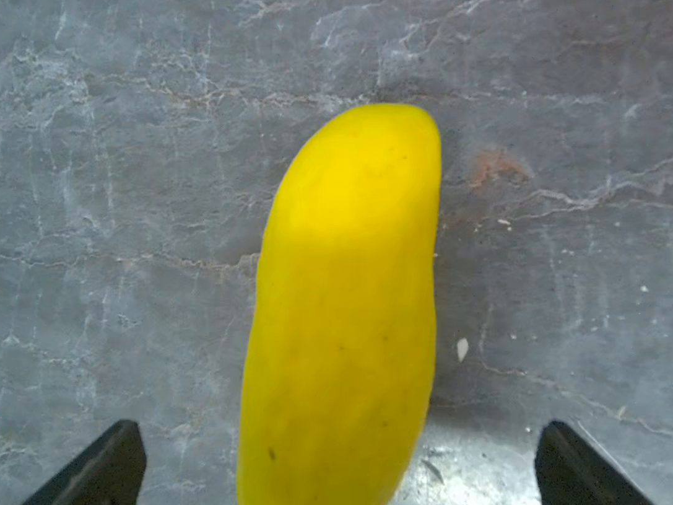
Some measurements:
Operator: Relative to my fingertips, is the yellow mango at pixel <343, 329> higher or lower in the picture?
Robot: higher
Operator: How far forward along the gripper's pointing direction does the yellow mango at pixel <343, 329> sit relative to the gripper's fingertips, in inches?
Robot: 0.8 in
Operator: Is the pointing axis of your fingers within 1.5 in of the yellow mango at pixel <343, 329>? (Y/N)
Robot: Y
